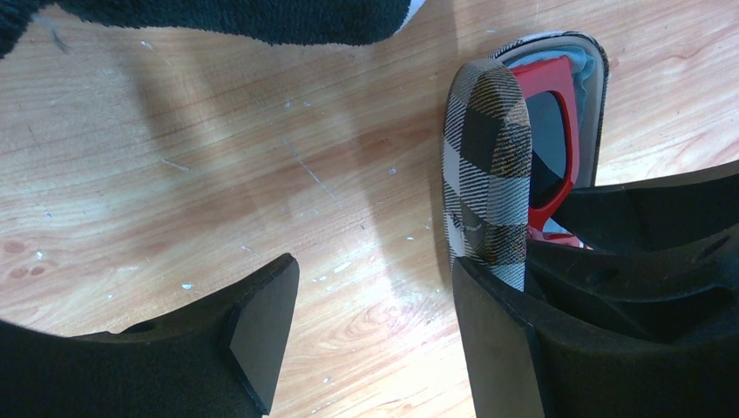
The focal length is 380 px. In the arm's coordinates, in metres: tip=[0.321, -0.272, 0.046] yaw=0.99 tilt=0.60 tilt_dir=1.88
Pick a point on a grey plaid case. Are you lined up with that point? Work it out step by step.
Grey plaid case: pixel (485, 144)
Going straight down, the gripper lands at: (347, 224)
Offset right in the image ≈ 0.024 m
Offset up in the image ≈ 0.051 m
Image right, in the arm's axes = (cos(yaw), sin(yaw)) = (cos(0.99), sin(0.99)) = (0.549, 0.836)
Image up, in the arm's axes = (-sin(yaw), cos(yaw)) = (-0.836, 0.549)
Move = offset right × image right + offset up × image up = 0.024 × (0.549, 0.836) + 0.051 × (-0.836, 0.549) = (-0.029, 0.048) m
Goal = tip + move = (0.321, -0.272) + (-0.029, 0.048) = (0.292, -0.224) m
Length of the move = √((-0.029)² + 0.048²) = 0.056 m
Lined up (within 0.02 m)? 0.056 ≥ 0.02, so no
